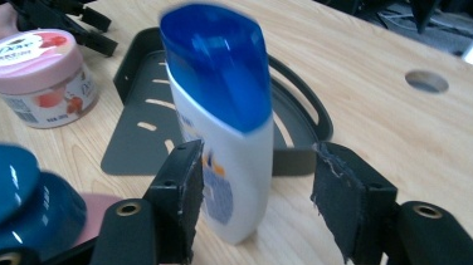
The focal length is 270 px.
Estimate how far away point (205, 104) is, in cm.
12.4
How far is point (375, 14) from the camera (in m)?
1.597
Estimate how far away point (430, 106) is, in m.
0.317
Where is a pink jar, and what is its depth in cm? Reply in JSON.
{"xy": [29, 65], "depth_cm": 26.8}
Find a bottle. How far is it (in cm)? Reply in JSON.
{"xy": [229, 109], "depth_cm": 12.5}
